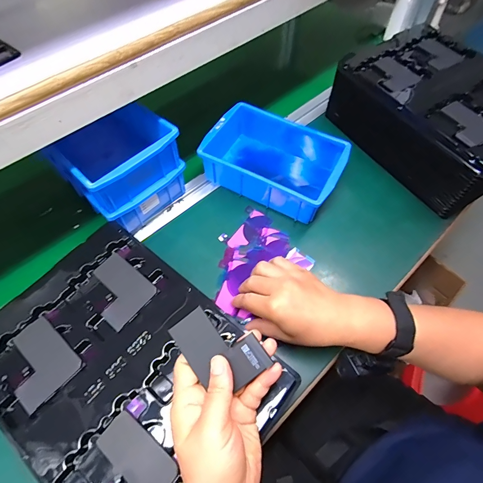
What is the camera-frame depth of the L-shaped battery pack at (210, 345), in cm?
27.3
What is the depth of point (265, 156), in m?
0.46
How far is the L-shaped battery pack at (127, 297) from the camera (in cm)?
35.8
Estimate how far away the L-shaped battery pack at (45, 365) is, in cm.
32.0
